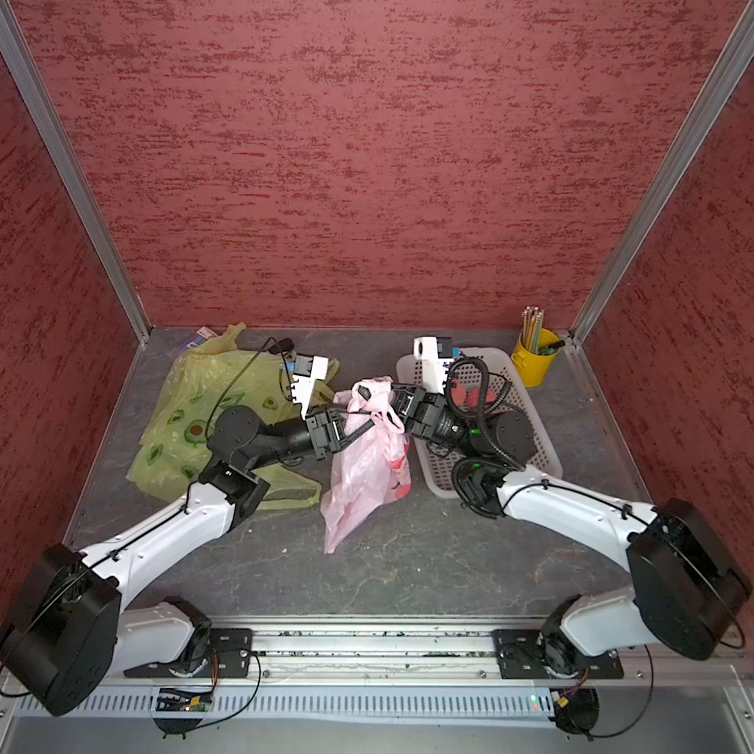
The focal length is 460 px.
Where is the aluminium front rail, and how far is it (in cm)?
(306, 654), 76.9 cm
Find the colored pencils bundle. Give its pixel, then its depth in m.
(533, 316), 1.022 m
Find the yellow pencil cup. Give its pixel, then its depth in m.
(535, 369), 1.084 m
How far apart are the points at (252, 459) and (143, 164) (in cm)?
68.3
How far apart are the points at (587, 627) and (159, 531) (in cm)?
56.3
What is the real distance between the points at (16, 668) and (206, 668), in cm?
38.4
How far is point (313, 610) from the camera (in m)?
0.799
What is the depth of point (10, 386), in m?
0.769
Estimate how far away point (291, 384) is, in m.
0.644
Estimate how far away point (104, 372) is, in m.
1.078
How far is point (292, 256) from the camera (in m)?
1.079
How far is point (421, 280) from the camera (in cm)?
113.5
